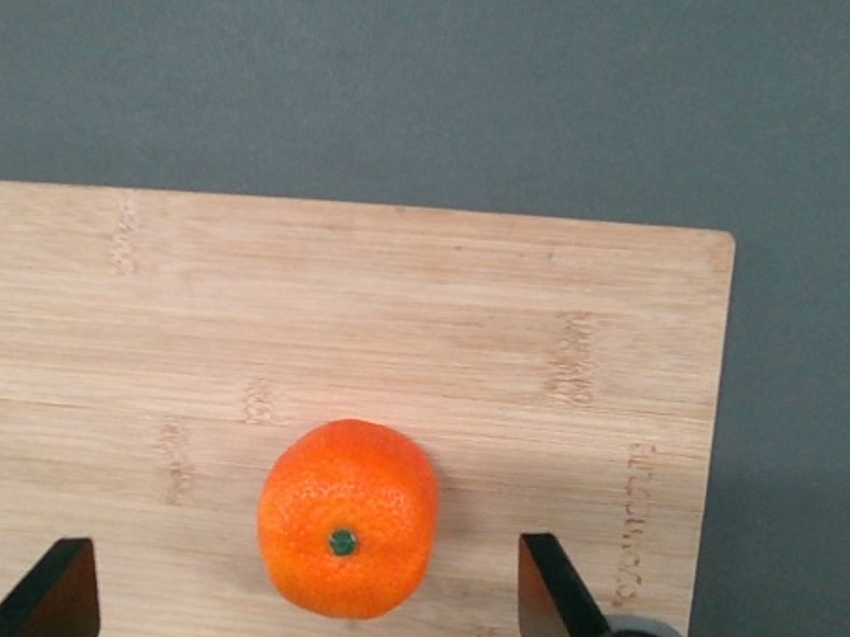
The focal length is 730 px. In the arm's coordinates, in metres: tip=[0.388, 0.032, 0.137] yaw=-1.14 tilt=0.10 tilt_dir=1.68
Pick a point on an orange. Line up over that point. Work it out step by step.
Orange: at (347, 501)
Where the gripper would land: (348, 481)
Error right in the image ≈ 0.000 m
Error up in the image ≈ -0.007 m
Image right, in the arm's axes = (cos(yaw), sin(yaw)) = (cos(-1.14), sin(-1.14)) = (0.418, -0.909)
Image up, in the arm's axes = (-sin(yaw), cos(yaw)) = (0.909, 0.418)
Move = error right · image right + error up · image up = 0.000 · (0.418, -0.909) + (-0.007) · (0.909, 0.418) = (-0.006, -0.003) m
Target = tip + move = (0.388, 0.032) + (-0.006, -0.003) = (0.382, 0.029) m
Length of the move = √((-0.006)² + (-0.003)²) = 0.007 m
Already lined up (within 0.02 m)? 0.007 < 0.02, so yes
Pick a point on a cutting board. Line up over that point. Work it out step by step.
Cutting board: at (129, 347)
Where the gripper would land: (348, 481)
Error right in the image ≈ -0.097 m
Error up in the image ≈ 0.040 m
Image right, in the arm's axes = (cos(yaw), sin(yaw)) = (cos(-1.14), sin(-1.14)) = (0.418, -0.909)
Image up, in the arm's axes = (-sin(yaw), cos(yaw)) = (0.909, 0.418)
Move = error right · image right + error up · image up = -0.097 · (0.418, -0.909) + 0.040 · (0.909, 0.418) = (-0.004, 0.105) m
Target = tip + move = (0.388, 0.032) + (-0.004, 0.105) = (0.384, 0.137) m
Length of the move = √((-0.004)² + 0.105²) = 0.105 m
Already lined up (within 0.02 m)? 0.105 ≥ 0.02, so no
